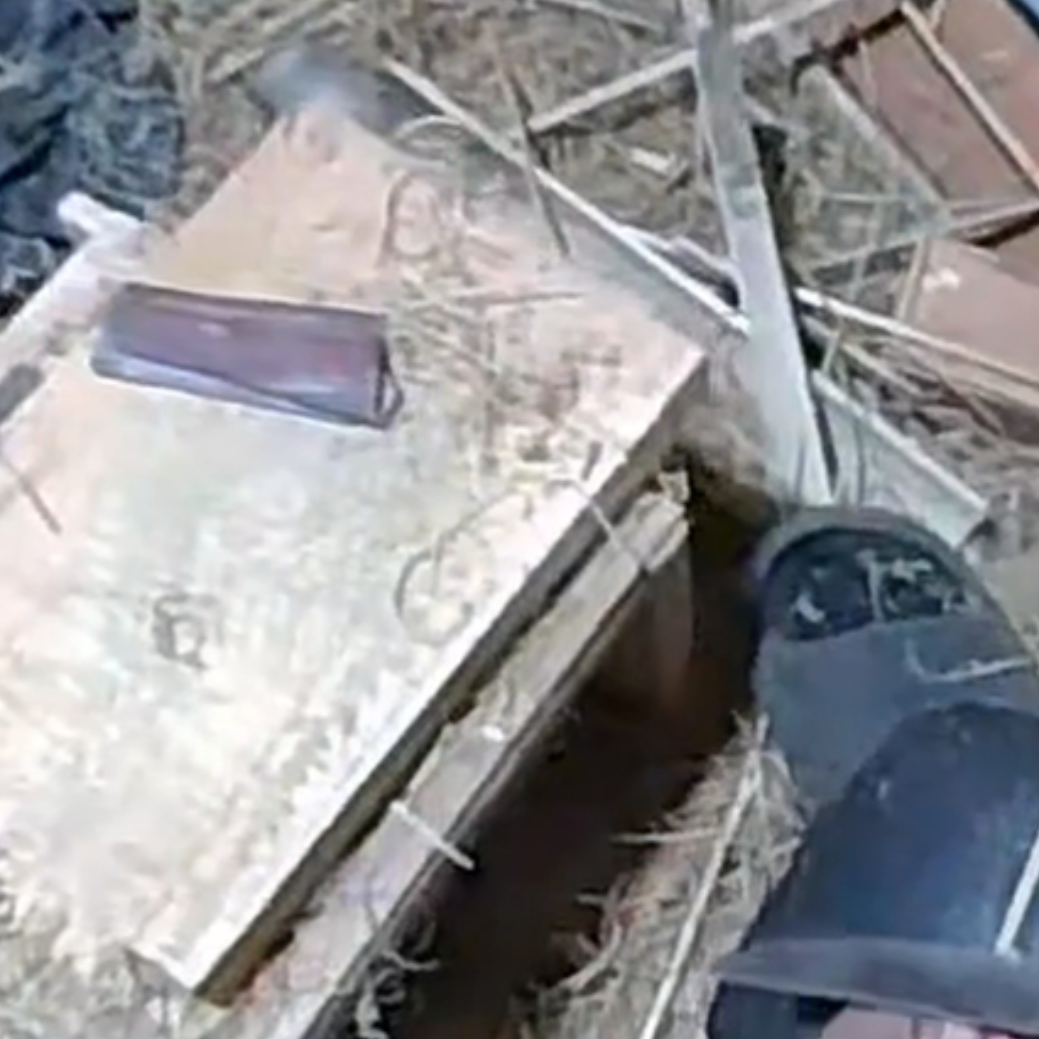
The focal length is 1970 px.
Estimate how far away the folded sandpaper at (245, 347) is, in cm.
72.0
